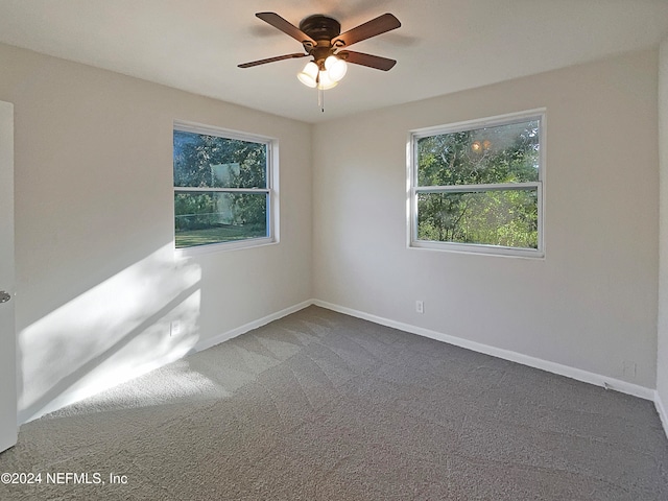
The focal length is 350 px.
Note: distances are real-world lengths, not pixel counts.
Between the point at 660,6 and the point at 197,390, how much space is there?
3731 mm

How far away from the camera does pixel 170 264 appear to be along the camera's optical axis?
316 cm

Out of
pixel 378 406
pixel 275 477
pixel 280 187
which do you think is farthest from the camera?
pixel 280 187

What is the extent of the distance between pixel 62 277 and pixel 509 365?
11.7 feet

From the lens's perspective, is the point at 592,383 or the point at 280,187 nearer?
the point at 592,383

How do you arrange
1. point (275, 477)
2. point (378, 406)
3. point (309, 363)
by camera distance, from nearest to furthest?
1. point (275, 477)
2. point (378, 406)
3. point (309, 363)

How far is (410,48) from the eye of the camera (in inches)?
92.4

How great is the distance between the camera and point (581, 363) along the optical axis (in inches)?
110

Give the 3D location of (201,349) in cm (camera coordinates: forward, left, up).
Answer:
(343, 129, -96)

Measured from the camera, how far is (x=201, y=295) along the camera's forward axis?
3.44 metres

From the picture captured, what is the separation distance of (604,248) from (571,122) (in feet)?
3.28

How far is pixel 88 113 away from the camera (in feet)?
8.41

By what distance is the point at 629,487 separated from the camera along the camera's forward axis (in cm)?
175

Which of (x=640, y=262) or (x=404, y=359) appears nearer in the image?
(x=640, y=262)

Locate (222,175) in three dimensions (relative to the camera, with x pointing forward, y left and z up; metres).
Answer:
(3.67, 1.16, 0.78)

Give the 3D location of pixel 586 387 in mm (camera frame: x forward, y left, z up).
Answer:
(2680, -1918, -1044)

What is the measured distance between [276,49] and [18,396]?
285cm

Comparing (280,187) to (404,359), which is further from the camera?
(280,187)

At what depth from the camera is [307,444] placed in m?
2.08

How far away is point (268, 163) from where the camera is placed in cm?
420

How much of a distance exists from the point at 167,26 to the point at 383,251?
2.81m

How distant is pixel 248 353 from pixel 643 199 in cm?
337

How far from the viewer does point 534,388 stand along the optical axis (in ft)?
8.79
